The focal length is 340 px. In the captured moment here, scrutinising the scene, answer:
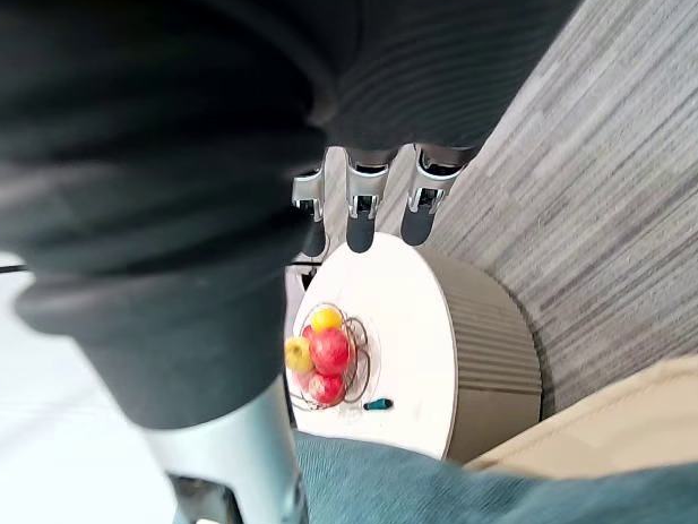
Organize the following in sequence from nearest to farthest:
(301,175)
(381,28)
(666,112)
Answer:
(381,28), (301,175), (666,112)

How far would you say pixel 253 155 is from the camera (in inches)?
1.90

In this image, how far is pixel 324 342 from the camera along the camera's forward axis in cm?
62.8

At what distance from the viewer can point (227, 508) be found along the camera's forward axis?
0.066 m

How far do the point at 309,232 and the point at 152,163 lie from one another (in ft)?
0.103

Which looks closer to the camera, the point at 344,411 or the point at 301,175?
the point at 301,175

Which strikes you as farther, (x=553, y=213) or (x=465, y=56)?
(x=553, y=213)

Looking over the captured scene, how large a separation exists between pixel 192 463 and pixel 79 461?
3.146 feet

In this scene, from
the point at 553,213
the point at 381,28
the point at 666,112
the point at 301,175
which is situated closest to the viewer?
the point at 381,28

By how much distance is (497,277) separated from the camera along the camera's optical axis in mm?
786

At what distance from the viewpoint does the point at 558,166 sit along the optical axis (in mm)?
709

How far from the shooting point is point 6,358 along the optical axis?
2.595 ft

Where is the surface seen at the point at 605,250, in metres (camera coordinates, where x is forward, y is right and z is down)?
(0.612, 0.444, -0.019)

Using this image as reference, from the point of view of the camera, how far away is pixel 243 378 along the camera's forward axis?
0.062 meters

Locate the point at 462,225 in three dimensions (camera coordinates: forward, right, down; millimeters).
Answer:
(895, 290, -92)

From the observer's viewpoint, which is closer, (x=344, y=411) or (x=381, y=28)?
(x=381, y=28)

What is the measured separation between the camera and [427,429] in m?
0.521

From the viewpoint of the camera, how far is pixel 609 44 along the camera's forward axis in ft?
2.166

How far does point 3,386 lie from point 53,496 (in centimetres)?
28.9

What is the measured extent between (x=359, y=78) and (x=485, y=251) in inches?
32.32

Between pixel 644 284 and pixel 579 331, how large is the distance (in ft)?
0.406

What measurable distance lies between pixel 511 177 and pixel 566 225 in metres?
0.177

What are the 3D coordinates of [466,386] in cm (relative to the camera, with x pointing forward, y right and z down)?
(50.6, 17.3, 18.3)
